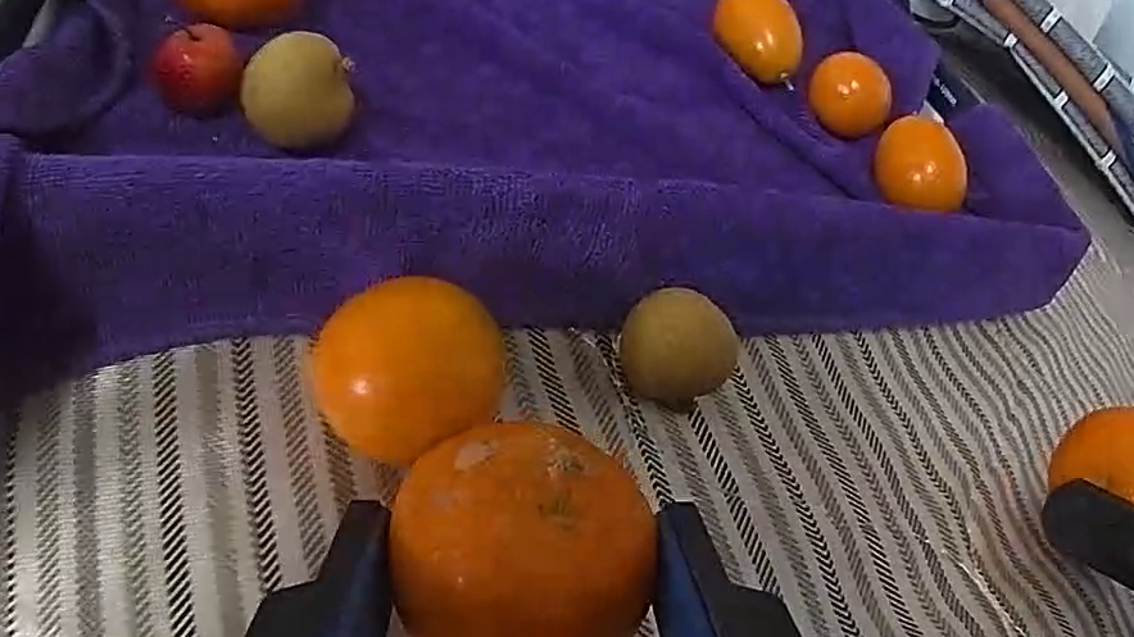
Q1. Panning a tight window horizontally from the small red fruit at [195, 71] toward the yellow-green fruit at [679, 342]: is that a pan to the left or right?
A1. right

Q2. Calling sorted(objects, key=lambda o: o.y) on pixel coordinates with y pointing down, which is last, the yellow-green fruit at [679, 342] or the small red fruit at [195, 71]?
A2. the yellow-green fruit

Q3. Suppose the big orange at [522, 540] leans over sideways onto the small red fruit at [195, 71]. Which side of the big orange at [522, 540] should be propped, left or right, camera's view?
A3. left

